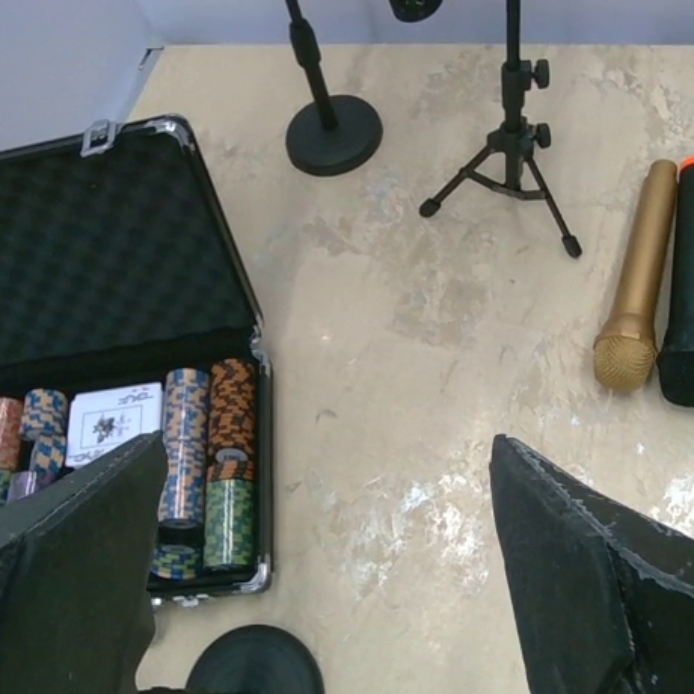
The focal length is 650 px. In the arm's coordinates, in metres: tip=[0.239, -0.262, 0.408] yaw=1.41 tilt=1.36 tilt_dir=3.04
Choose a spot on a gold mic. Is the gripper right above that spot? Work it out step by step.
Gold mic: at (625, 346)
Where the gripper would land: (467, 628)
Error right in the picture ≈ 0.142 m
Error up in the picture ≈ 0.197 m
Picture right, in the arm's axes = (cos(yaw), sin(yaw)) = (cos(1.41), sin(1.41)) = (0.160, 0.987)
Picture up, in the arm's axes = (-sin(yaw), cos(yaw)) = (-0.987, 0.160)
Move = error right * picture right + error up * picture up = 0.142 * (0.160, 0.987) + 0.197 * (-0.987, 0.160) = (-0.172, 0.172) m
Goal = tip + move = (0.239, -0.262) + (-0.172, 0.172) = (0.067, -0.090) m
Length of the move = sqrt((-0.172)^2 + 0.172^2) = 0.243 m
Lined up (within 0.02 m)? 0.243 >= 0.02, so no
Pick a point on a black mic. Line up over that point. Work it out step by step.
Black mic: at (691, 359)
Where the gripper would land: (467, 628)
Error right in the picture ≈ 0.188 m
Error up in the picture ≈ 0.182 m
Picture right, in the arm's axes = (cos(yaw), sin(yaw)) = (cos(1.41), sin(1.41)) = (0.160, 0.987)
Picture up, in the arm's axes = (-sin(yaw), cos(yaw)) = (-0.987, 0.160)
Move = error right * picture right + error up * picture up = 0.188 * (0.160, 0.987) + 0.182 * (-0.987, 0.160) = (-0.150, 0.215) m
Goal = tip + move = (0.239, -0.262) + (-0.150, 0.215) = (0.089, -0.047) m
Length of the move = sqrt((-0.150)^2 + 0.215^2) = 0.262 m
Lined up before the move (within 0.02 m)? 0.262 >= 0.02, so no
